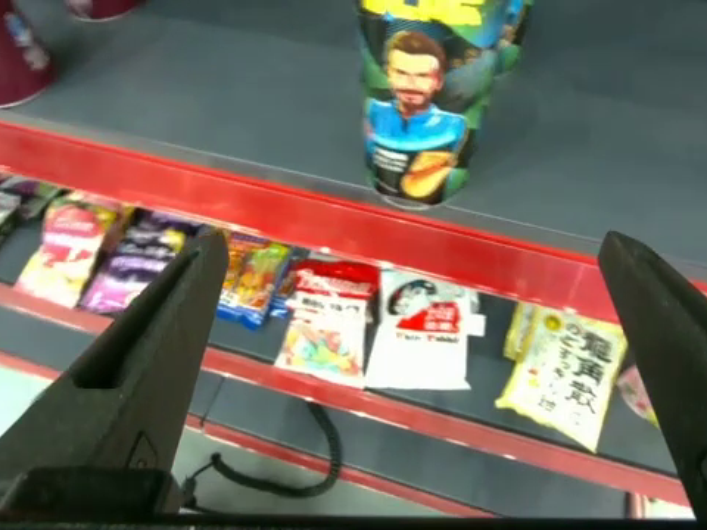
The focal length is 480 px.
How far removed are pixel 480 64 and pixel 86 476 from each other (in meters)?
0.207

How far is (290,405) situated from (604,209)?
901 millimetres

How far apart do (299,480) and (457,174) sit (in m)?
0.976

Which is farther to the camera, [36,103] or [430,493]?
[430,493]

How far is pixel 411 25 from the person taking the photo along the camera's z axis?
194mm

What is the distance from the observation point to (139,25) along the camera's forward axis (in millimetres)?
420

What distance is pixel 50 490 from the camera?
6.2cm

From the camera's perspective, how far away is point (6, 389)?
1227 millimetres

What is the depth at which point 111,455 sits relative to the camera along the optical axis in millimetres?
72

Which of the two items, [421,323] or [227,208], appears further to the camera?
[421,323]

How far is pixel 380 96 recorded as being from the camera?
230 mm

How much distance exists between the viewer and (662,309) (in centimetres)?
9.8

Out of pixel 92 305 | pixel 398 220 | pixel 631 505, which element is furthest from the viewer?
pixel 631 505

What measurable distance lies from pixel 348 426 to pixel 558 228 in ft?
2.804

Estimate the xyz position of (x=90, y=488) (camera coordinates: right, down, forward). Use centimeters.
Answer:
(-3.3, 2.8, 6.3)

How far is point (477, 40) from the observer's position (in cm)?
19.9

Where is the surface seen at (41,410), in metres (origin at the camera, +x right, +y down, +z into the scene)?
(-0.047, 0.022, 0.074)

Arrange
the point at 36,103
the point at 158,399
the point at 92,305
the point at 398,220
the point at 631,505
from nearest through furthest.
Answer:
the point at 158,399 → the point at 398,220 → the point at 36,103 → the point at 92,305 → the point at 631,505

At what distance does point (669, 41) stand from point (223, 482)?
111.4cm

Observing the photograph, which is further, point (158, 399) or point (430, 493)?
point (430, 493)

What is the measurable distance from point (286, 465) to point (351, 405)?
0.493m

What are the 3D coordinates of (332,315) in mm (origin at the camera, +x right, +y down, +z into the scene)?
(-30, 73, 692)

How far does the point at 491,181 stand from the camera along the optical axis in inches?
11.91
